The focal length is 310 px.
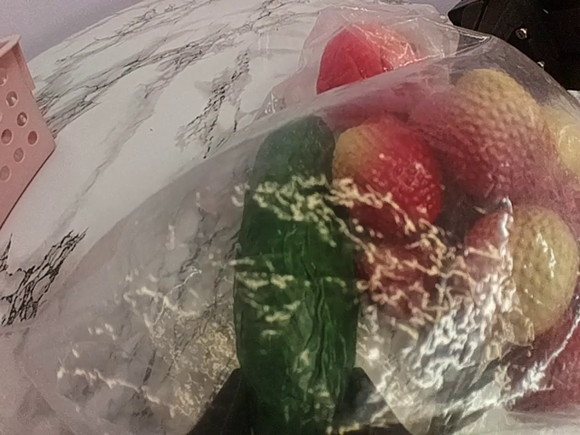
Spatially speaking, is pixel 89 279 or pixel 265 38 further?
pixel 265 38

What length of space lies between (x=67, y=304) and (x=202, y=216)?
79 millimetres

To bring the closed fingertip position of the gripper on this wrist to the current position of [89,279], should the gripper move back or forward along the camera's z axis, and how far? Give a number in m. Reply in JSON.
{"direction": "forward", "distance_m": 0.025}

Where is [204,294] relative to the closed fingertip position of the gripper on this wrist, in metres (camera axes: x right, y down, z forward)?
(-0.039, -0.024, 0.028)

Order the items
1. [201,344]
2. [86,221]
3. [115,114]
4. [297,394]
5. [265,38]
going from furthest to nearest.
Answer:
[265,38] → [115,114] → [86,221] → [201,344] → [297,394]

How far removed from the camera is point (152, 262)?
126 mm

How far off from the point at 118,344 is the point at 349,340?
93mm

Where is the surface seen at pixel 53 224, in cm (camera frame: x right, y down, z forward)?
(-13.3, 0.1, 13.1)

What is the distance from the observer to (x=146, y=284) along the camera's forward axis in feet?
0.40

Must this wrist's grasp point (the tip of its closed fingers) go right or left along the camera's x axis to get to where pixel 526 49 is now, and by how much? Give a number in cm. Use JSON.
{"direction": "right", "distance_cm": 12.3}

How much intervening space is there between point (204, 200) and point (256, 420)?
0.339 ft

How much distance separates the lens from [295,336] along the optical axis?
7.6cm

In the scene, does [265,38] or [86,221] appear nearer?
[86,221]

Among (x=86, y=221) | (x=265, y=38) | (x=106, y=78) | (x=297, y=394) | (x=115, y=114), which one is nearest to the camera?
(x=297, y=394)

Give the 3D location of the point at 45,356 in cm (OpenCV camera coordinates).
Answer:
(-11.2, 5.9, 9.6)

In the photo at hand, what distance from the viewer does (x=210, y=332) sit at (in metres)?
0.11

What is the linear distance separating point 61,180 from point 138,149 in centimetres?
5.4

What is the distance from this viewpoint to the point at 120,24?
28.3 cm

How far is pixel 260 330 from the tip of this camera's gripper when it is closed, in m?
0.03

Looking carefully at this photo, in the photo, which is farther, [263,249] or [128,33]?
[128,33]

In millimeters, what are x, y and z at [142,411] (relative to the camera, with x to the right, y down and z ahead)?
(-59, 72, 92)

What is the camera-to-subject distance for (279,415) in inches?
2.78

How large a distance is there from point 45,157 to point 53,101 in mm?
86

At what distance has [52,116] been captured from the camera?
0.18m

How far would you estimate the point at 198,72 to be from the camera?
21.1 centimetres

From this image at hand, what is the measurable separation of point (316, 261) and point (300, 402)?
0.04m

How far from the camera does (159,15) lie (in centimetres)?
29.1
